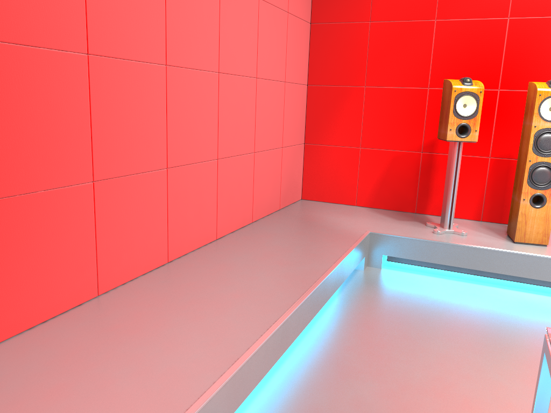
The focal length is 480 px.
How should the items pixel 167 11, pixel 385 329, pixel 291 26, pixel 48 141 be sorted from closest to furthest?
pixel 48 141 → pixel 167 11 → pixel 385 329 → pixel 291 26

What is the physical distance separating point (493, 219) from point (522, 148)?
28.6 inches

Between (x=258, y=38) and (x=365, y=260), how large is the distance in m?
1.64

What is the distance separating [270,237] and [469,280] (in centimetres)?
135

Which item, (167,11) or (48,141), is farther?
(167,11)

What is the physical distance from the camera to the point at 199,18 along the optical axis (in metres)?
2.50

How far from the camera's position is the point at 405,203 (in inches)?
155

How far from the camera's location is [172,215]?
8.18ft

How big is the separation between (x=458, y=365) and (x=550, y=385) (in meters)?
1.25

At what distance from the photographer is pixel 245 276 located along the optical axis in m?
2.36

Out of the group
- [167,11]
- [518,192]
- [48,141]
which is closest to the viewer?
[48,141]

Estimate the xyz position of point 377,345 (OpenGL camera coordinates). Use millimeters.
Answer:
(479, -654, -2243)

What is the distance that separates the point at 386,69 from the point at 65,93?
2.71 meters

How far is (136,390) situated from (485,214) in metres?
3.11

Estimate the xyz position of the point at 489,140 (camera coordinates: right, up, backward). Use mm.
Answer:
(1618, 497, -3601)

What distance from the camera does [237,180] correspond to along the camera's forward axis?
3.11m

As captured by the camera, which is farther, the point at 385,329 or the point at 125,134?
the point at 385,329

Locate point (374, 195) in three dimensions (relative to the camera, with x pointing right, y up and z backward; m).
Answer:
(0.84, 0.09, -4.03)

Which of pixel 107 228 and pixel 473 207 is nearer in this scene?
pixel 107 228

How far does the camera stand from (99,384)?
1.43 metres

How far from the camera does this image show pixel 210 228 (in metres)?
2.87

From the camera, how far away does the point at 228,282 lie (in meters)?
2.27

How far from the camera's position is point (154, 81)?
2.23 metres
